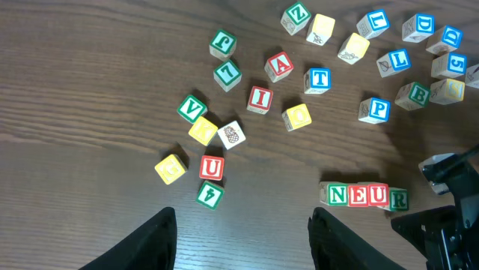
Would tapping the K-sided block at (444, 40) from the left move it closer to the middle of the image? no
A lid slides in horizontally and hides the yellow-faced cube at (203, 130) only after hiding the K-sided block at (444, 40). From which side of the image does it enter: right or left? right
